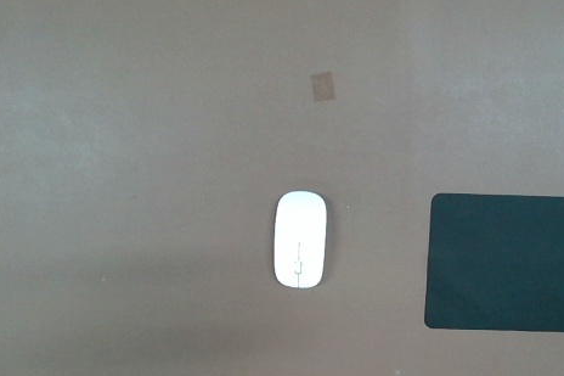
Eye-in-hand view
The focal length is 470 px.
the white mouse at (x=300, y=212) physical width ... 6 cm.
